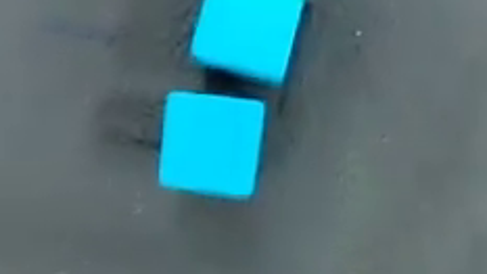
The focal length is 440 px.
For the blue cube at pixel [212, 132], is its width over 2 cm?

Yes

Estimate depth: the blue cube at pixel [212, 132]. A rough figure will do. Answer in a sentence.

The z-distance from the camera to the blue cube at pixel [212, 132] is 5 in.

